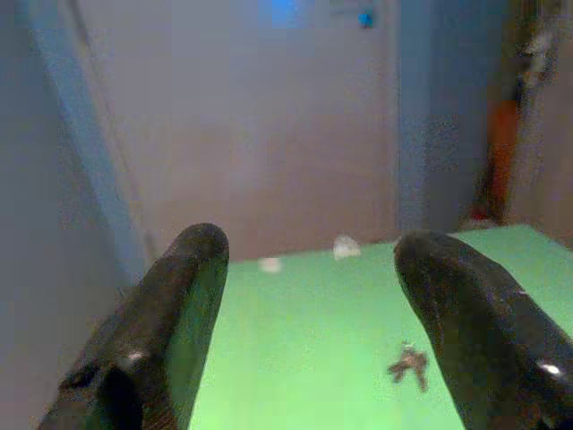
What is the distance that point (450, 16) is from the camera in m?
0.958

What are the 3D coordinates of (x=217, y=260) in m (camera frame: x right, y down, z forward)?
(-0.018, 0.011, 0.090)

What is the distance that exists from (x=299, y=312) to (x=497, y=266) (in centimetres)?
43.9

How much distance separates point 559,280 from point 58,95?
1181 mm

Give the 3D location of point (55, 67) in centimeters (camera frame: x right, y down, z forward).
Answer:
(-61.2, -38.9, 94.9)

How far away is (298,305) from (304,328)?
4.5 centimetres

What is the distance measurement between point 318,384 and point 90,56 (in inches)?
38.65

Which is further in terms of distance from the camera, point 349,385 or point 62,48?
point 62,48

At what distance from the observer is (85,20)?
2.971ft

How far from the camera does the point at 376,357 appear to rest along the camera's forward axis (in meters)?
0.408

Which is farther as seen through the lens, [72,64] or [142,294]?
[72,64]

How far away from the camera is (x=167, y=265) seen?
0.076 m

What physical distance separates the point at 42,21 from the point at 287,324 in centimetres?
96.9

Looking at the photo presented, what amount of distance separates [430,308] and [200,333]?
0.170 ft

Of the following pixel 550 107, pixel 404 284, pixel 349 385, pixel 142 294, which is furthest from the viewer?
pixel 550 107

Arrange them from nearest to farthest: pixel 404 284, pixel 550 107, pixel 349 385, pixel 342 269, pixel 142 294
pixel 142 294, pixel 404 284, pixel 349 385, pixel 342 269, pixel 550 107

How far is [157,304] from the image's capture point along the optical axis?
64 millimetres

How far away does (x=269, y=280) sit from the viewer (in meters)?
0.566

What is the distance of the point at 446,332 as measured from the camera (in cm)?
7.8

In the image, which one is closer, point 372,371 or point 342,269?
point 372,371

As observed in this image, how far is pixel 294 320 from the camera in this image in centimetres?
48.2

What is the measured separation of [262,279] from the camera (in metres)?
0.573

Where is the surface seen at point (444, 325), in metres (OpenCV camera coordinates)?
(0.034, 0.024, 0.079)
